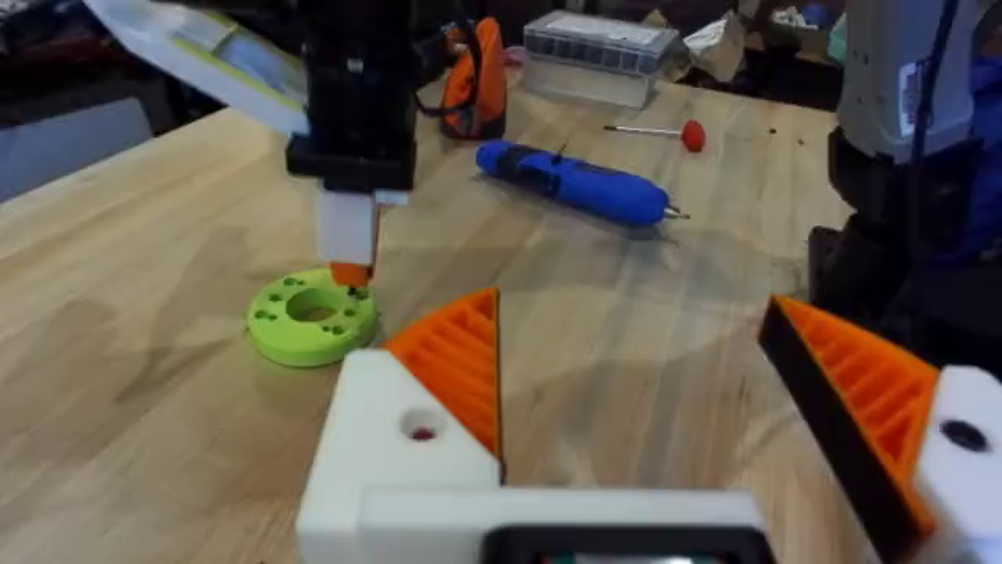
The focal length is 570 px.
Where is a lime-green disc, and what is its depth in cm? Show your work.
Pixel: (310, 321)
Opposite edges: (257, 346), (367, 290)
Span in the image = √((367 - 257)² + (346 - 290)²) = 123 px
Actual span ≈ 8.5 cm
Distance from the camera = focal length × actual span / span in the image = 570 × 8.5 / 123 = 39.4 cm
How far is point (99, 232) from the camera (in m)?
0.496
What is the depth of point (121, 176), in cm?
57.5
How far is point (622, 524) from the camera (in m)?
0.098
